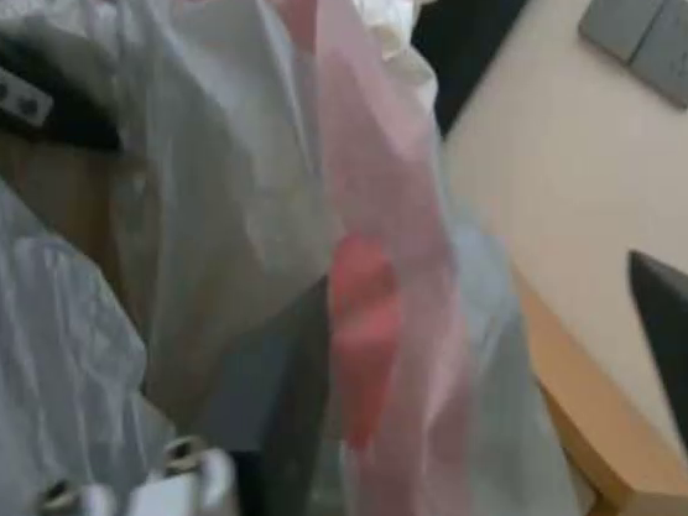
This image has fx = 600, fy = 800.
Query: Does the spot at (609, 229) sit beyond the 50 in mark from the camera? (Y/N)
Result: N
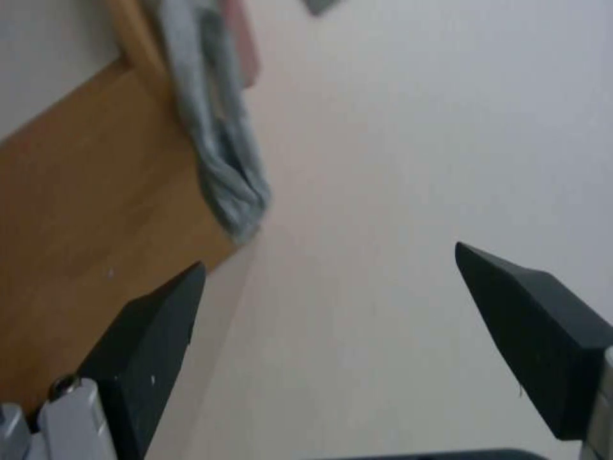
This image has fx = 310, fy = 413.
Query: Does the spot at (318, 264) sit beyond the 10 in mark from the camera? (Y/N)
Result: Y
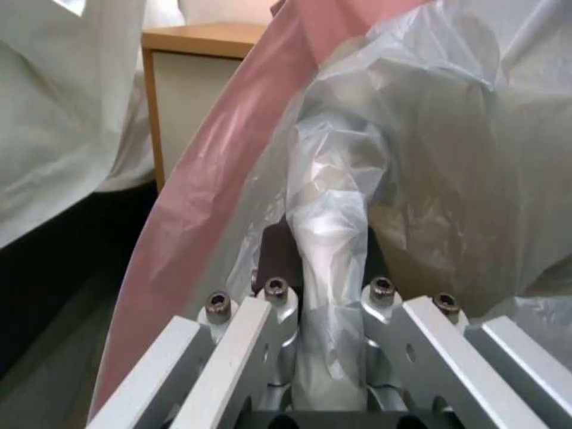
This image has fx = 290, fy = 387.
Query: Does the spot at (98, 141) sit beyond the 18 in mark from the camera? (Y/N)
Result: N
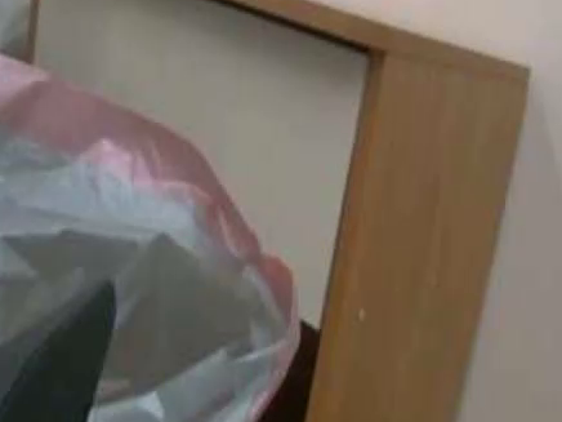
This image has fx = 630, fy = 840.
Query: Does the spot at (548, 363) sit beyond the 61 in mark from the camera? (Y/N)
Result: N
